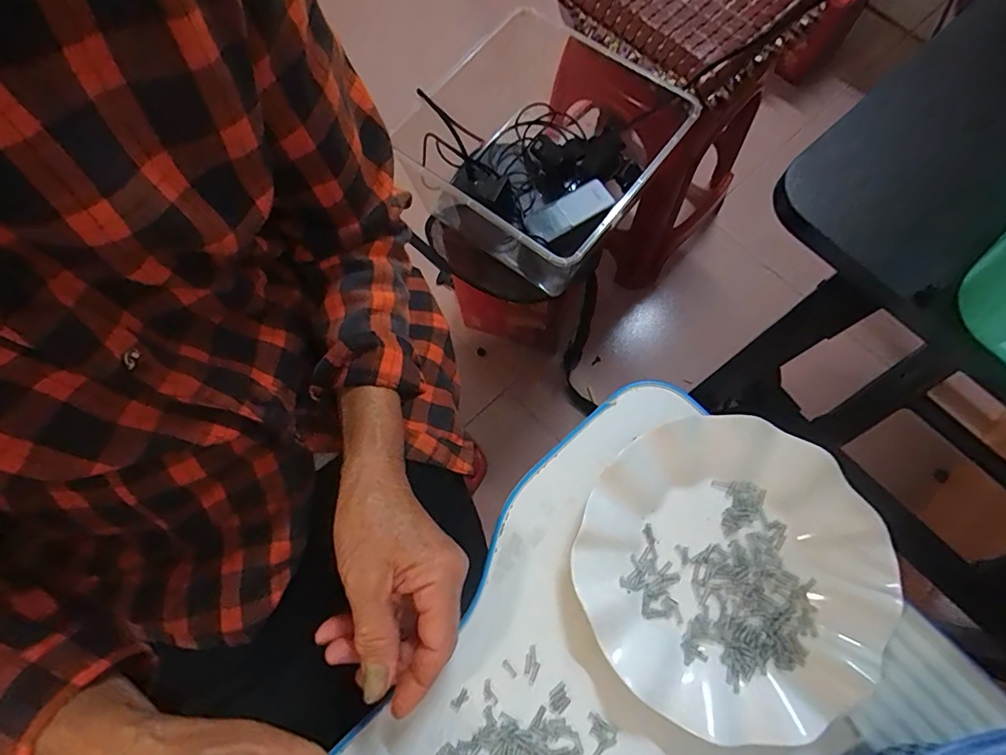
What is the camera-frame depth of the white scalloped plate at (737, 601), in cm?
31.5
